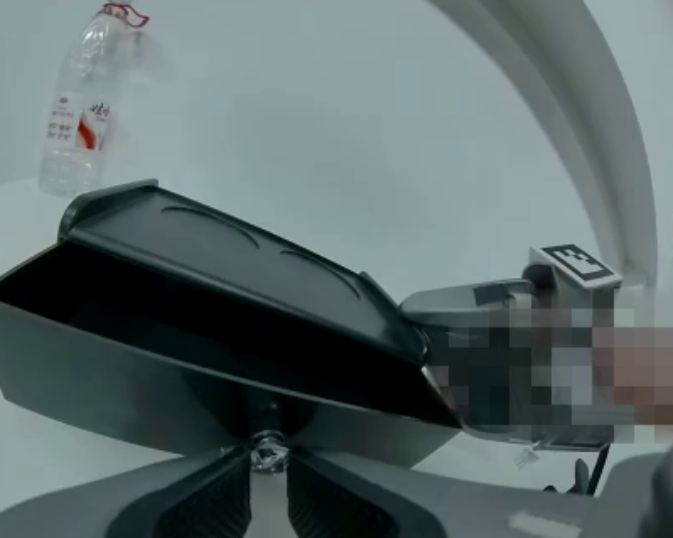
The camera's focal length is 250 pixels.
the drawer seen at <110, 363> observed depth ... 6.4 cm
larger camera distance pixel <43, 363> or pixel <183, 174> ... pixel <183, 174>
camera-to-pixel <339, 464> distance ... 7.8 cm
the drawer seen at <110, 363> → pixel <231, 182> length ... 36.6 cm
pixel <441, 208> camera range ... 51.0 cm
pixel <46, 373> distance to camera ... 5.4 cm
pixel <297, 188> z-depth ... 41.7 cm
